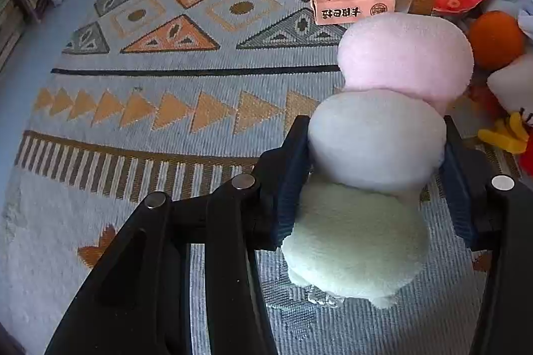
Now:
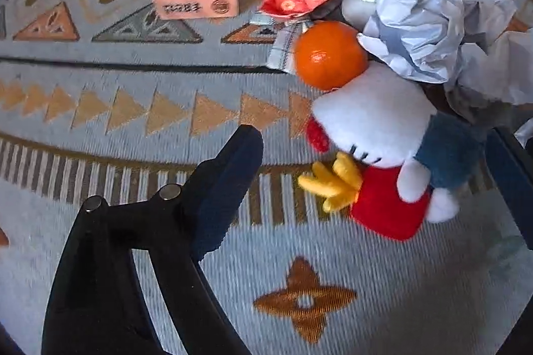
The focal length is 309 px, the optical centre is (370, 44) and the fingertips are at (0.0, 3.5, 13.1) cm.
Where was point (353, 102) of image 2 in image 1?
[522, 73]
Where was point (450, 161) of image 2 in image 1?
out of view
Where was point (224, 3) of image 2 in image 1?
[383, 7]
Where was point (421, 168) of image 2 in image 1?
out of view
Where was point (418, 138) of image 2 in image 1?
out of view
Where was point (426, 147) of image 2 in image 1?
out of view
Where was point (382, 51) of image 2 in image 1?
out of view
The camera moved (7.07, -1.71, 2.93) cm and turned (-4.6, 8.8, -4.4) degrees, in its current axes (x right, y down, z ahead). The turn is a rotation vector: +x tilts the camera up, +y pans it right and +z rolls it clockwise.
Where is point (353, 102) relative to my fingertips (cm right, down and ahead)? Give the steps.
Match in image 1: (522, 73)
Lens distortion: too large to triangulate
Estimated depth ≈ 13.6 cm
Right of the camera = (x − centre x) × depth ÷ focal length = (353 − 370) × 13.6 ÷ 309 = -0.7 cm
Down from the camera = (y − centre y) × depth ÷ focal length = (102 − 44) × 13.6 ÷ 309 = 2.6 cm
From the fingertips = (right, down, depth) − fingertips = (-0.7, 2.6, 13.6) − (0.0, 3.5, 13.1) = (-0.7, -0.9, 0.5) cm
Between the fingers? maybe
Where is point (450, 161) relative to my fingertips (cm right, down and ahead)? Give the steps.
Match in image 1: out of view, so can't triangulate
Estimated depth ≈ 13.1 cm
Right of the camera ≈ 3.6 cm
Down from the camera ≈ 5.4 cm
From the fingertips = (right, down, depth) − fingertips = (3.6, 5.4, 13.1) − (0.0, 3.5, 13.1) = (3.6, 1.9, 0.0) cm
Between the fingers? maybe
